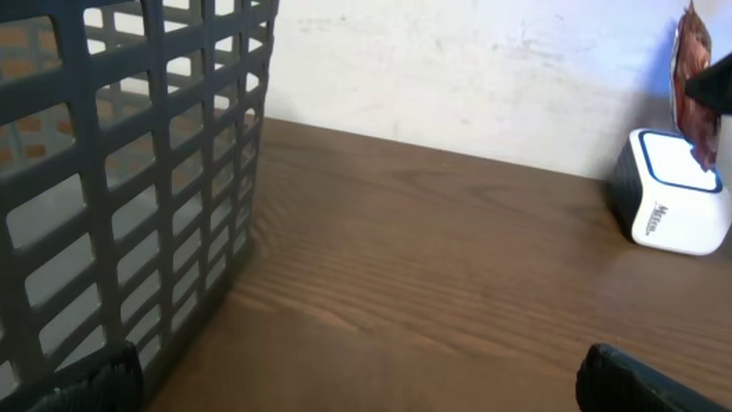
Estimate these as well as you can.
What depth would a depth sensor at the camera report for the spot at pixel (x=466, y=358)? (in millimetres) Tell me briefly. Somewhere near 312 mm.
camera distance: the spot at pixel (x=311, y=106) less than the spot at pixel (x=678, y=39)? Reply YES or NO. NO
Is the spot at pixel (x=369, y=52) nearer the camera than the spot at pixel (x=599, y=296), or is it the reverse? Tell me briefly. That's the spot at pixel (x=599, y=296).
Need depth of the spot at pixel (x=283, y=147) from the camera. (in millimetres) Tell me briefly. It's about 553 mm away.
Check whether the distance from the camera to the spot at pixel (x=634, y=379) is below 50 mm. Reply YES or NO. NO
